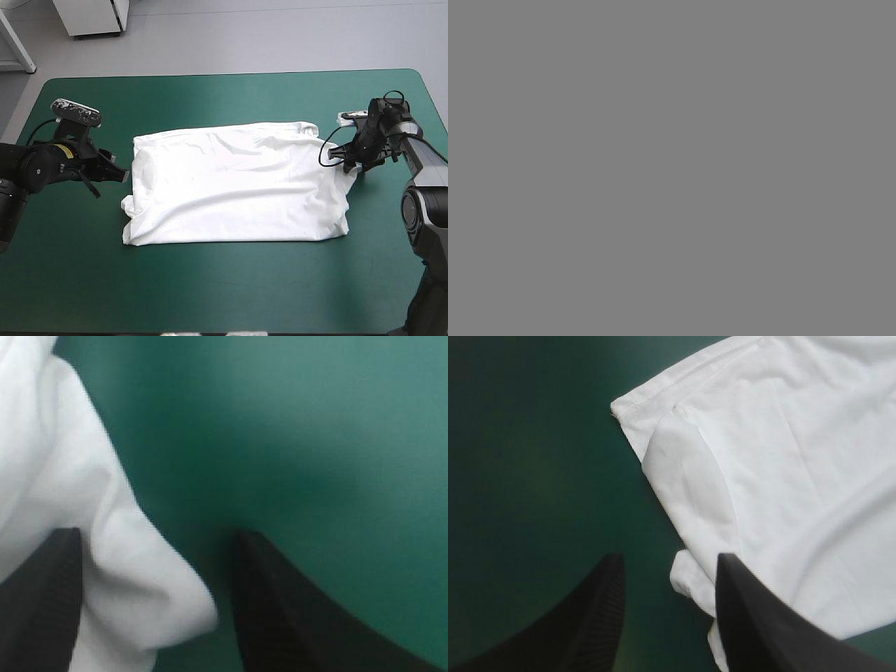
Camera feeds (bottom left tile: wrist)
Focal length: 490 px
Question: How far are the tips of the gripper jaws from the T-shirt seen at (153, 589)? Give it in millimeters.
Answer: That's about 6 millimeters.

